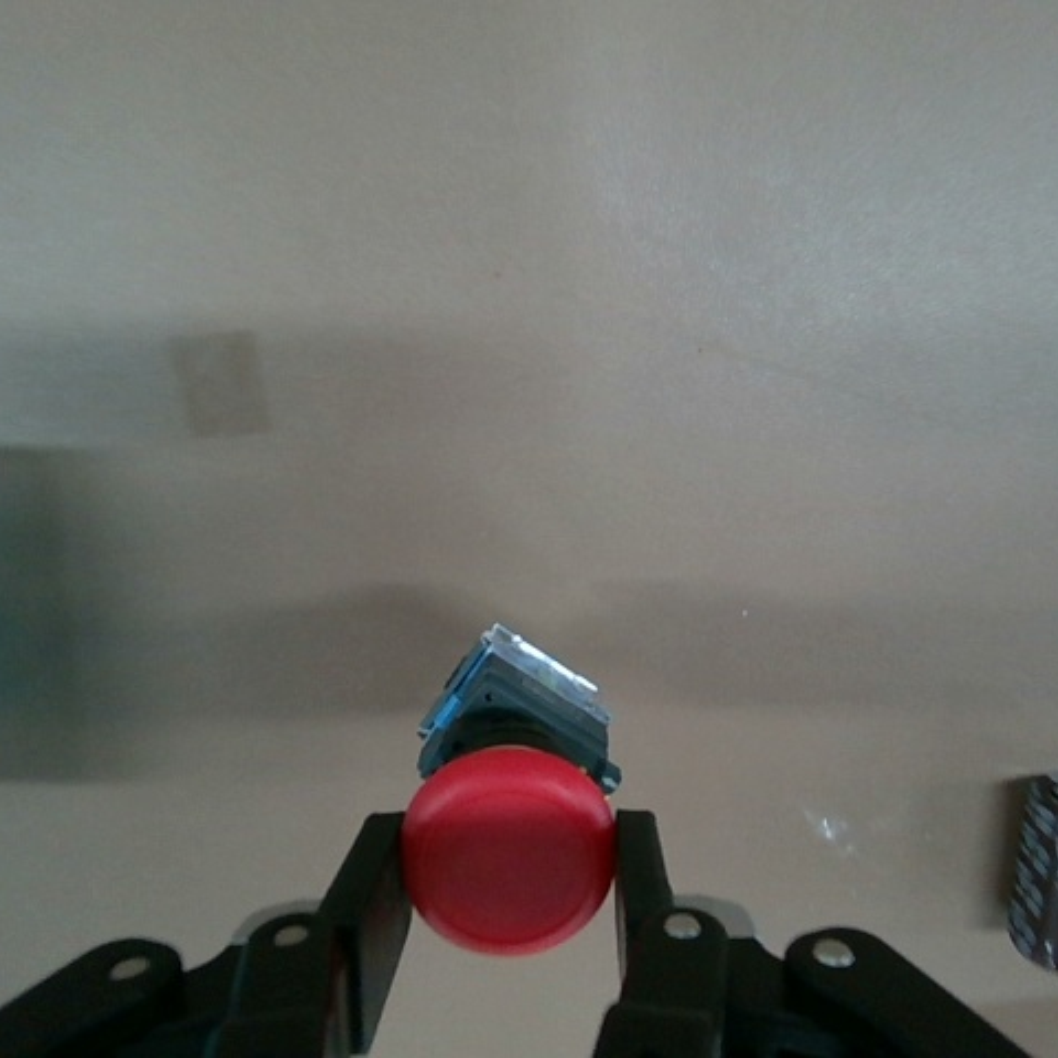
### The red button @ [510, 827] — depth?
It's about 145 millimeters away.

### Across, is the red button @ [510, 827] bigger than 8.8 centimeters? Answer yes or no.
No

